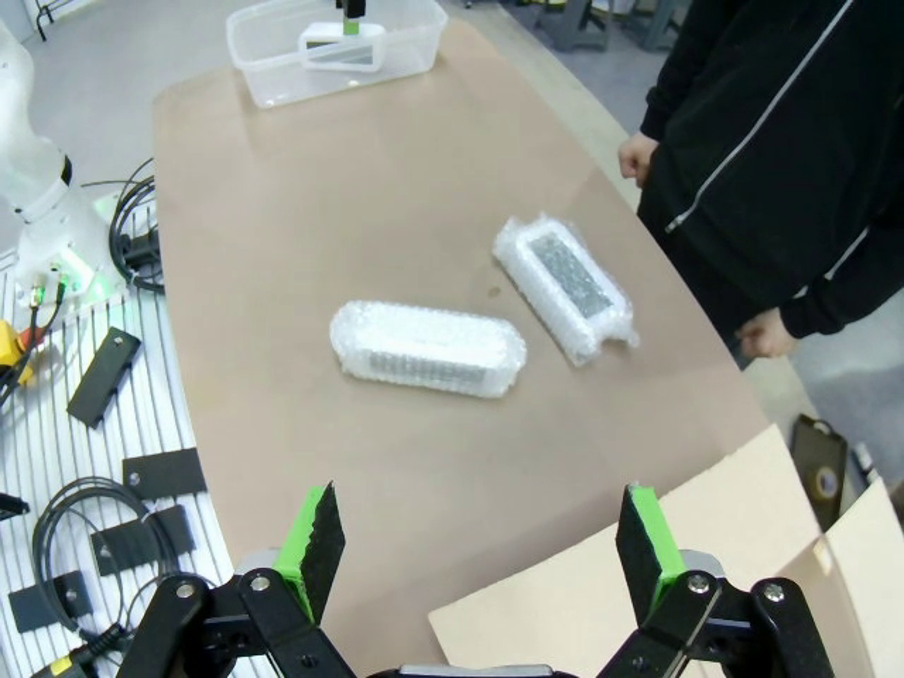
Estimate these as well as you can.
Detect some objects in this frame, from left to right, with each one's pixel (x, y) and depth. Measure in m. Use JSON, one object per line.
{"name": "black flat plate", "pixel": [112, 360], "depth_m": 0.626}
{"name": "black flat plate", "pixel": [127, 545], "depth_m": 0.527}
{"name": "black flat plate", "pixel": [174, 473], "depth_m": 0.576}
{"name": "clear plastic bin", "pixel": [263, 40], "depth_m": 0.725}
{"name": "white rectangular object", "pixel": [324, 45], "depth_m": 0.690}
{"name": "bubble wrapped package", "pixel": [444, 351], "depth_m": 0.451}
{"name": "cardboard box", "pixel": [569, 612], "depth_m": 0.322}
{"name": "bubble wrapped package", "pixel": [579, 304], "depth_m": 0.518}
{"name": "black flat plate", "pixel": [817, 448], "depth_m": 1.432}

